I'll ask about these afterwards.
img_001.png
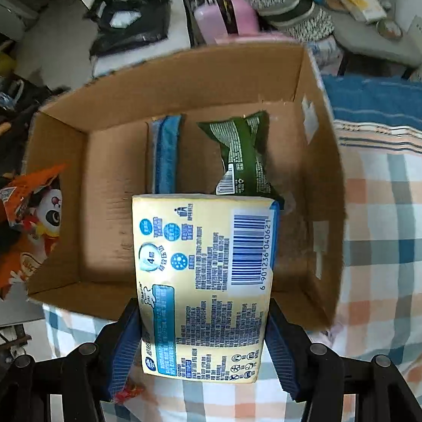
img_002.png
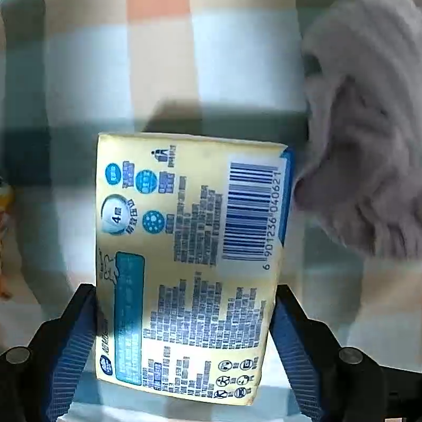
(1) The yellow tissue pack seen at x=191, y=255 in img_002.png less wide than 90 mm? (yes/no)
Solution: Yes.
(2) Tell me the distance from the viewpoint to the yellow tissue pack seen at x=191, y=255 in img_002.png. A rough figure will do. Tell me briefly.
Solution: 97 mm.
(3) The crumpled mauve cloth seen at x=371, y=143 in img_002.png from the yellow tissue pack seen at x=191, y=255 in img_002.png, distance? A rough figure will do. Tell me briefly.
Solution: The distance is about 75 mm.
